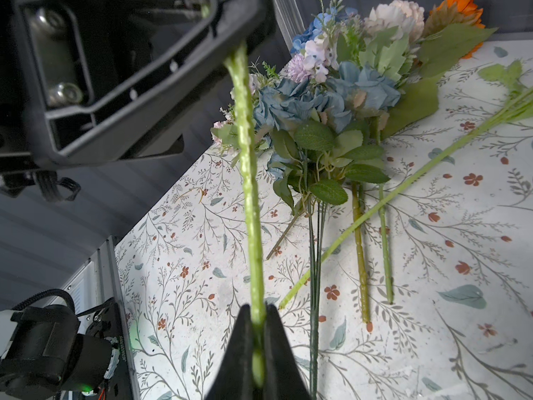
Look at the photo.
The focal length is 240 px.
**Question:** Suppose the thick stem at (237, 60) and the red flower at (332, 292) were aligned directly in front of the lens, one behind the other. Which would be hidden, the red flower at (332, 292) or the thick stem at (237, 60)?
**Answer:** The red flower.

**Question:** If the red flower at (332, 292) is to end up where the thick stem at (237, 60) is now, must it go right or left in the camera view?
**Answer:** Left.

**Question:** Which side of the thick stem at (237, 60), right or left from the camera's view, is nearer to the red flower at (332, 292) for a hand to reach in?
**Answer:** Right.

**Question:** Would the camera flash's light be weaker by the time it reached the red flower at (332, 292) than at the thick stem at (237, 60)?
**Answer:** Yes.

